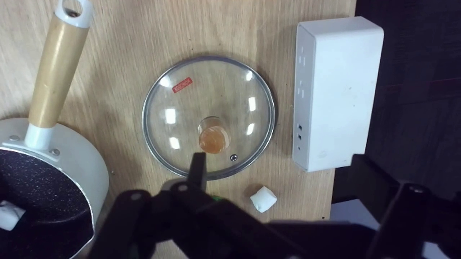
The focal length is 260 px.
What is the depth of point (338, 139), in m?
0.325
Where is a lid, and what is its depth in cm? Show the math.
Location: (209, 110)
Edges: (143, 108), (274, 126)
Size in the image = √((274 - 143)² + (126 - 108)²) = 132 px
True size ≈ 17.0 cm
Distance from the camera = focal length · true size / size in the image = 260 · 17.0 / 132 = 33.5 cm
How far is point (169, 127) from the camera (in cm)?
34.3
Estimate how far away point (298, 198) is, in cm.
41.7
